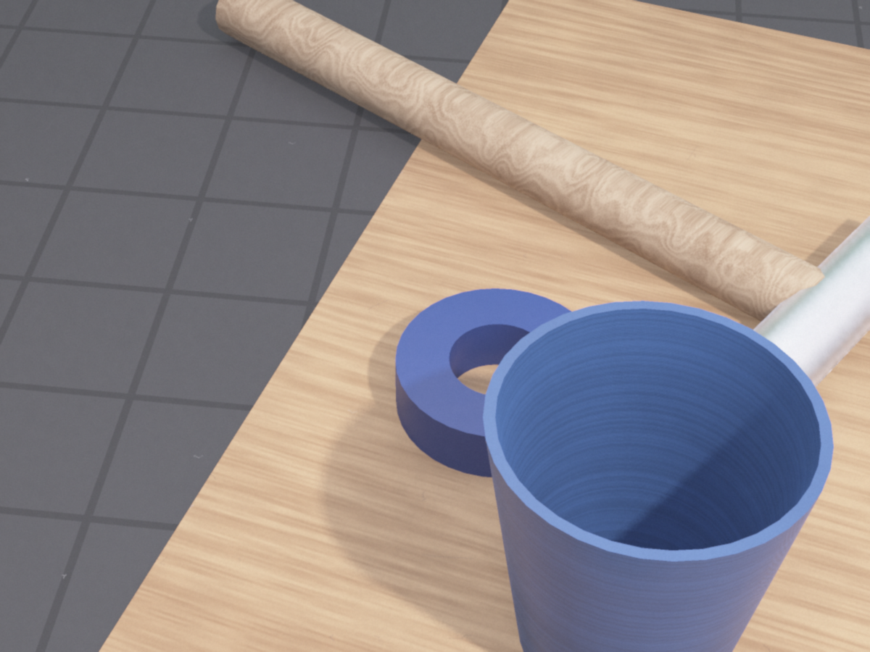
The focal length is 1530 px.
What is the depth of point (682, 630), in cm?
37.2
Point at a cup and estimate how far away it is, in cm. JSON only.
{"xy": [649, 473], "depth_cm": 43.4}
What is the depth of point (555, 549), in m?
0.358
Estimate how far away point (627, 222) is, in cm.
53.4
